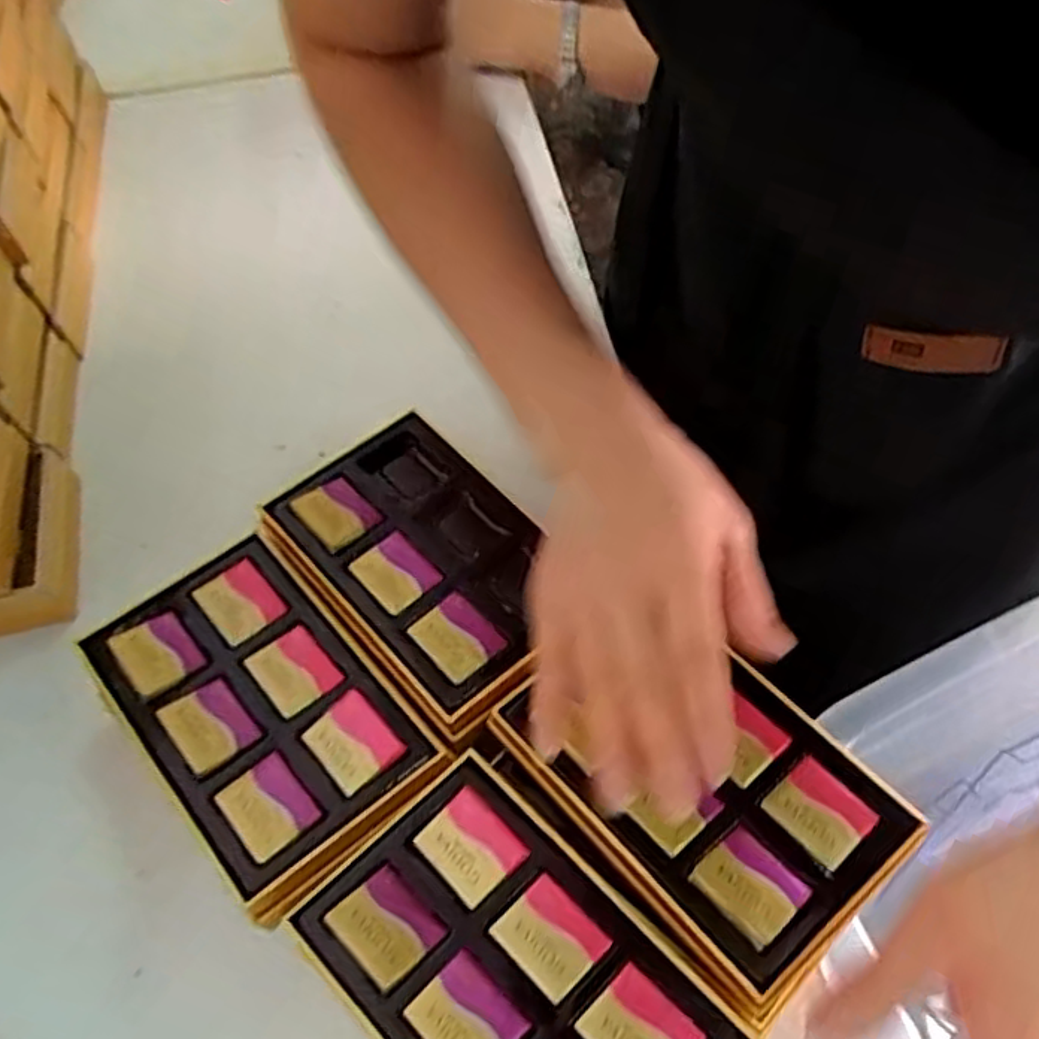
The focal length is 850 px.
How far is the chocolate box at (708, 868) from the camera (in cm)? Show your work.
Endpoints: (515, 692), (802, 980)
True span: about 17.7 cm
Apparent span = sqrt((802 - 515)^2 + (980 - 692)^2) = 407 px
Depth = focal length * true span / apparent span = 850 * 17.7 / 407 = 37.0 cm
